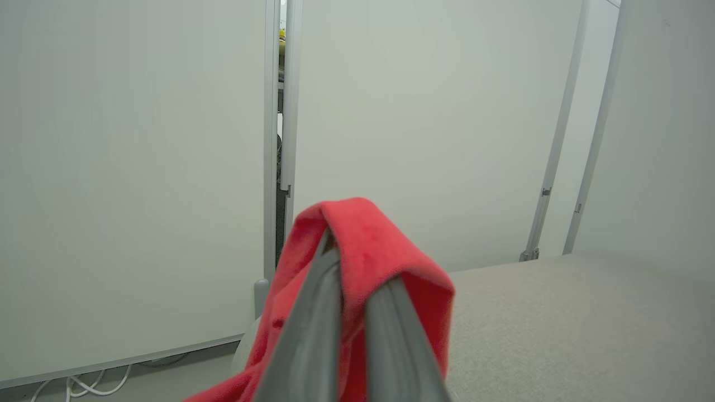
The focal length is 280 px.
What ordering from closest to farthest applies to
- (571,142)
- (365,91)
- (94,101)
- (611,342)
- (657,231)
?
(611,342), (94,101), (365,91), (657,231), (571,142)

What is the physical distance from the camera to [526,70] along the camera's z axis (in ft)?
2.975

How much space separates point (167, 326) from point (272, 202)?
15.94 inches

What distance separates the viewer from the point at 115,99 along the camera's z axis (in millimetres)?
511

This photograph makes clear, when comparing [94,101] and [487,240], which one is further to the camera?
[487,240]

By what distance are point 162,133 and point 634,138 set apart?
1.394 metres

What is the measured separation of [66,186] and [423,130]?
849mm

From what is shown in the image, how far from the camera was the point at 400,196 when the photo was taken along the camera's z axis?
0.854 m

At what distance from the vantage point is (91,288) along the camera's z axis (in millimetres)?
573

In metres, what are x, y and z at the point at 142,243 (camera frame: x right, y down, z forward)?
(-0.475, 0.098, 0.595)

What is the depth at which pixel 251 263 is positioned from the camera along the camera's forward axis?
2.363 ft

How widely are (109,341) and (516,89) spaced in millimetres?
1375

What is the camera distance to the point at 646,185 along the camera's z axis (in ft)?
2.781

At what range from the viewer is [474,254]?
107.7cm

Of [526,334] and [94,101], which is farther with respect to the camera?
[94,101]

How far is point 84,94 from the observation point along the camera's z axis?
19.20 inches

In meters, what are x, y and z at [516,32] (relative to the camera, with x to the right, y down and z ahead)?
(0.517, -0.533, 0.845)

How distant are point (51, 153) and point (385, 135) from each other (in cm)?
72.9

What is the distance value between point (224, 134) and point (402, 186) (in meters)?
0.511

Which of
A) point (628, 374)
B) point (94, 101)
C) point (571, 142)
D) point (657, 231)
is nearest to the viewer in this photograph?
point (628, 374)

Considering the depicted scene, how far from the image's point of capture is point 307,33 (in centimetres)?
62.0

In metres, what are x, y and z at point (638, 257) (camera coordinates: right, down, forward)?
(0.964, 0.197, 0.876)

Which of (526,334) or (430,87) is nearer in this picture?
(526,334)
